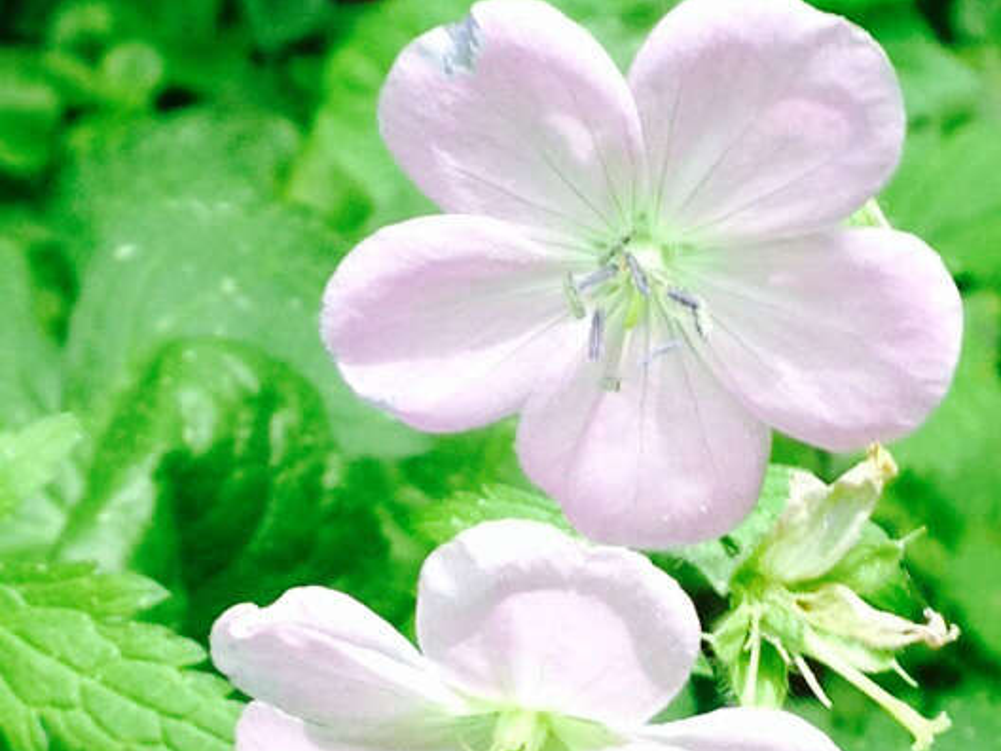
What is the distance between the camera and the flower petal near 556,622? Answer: roughly 13.4 centimetres
